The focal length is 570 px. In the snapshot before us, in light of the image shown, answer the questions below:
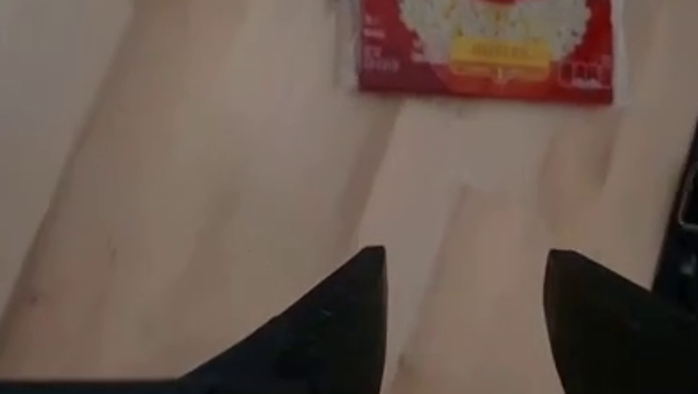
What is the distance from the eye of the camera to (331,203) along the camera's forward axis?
0.303 m

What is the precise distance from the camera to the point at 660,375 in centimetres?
6.2

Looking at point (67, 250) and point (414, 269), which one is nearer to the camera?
point (67, 250)

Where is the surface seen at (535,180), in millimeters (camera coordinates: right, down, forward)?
(111, -10, 329)

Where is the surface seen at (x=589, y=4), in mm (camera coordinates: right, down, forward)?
(143, -114, 319)

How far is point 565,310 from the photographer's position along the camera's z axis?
0.089 meters

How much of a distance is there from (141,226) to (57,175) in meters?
0.042

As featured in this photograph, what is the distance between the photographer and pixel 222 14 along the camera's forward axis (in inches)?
11.31

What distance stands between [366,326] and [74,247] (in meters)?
0.231

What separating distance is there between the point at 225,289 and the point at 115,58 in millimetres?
121

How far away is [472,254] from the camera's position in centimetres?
32.2

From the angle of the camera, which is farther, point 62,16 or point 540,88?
point 540,88

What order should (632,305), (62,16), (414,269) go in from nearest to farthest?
(632,305) → (62,16) → (414,269)

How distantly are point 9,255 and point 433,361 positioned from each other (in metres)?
0.213

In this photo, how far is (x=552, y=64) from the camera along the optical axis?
1.037ft

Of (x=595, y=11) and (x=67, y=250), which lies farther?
(x=595, y=11)

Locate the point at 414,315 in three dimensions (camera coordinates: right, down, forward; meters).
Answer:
(0.037, 0.065, 0.315)

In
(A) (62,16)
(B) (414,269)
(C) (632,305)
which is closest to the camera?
(C) (632,305)

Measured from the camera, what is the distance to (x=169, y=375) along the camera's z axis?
11.31 inches

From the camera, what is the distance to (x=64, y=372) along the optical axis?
0.912ft

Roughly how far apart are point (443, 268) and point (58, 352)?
191 millimetres

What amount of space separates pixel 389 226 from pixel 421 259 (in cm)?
2.6

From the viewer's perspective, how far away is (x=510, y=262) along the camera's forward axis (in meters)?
0.327
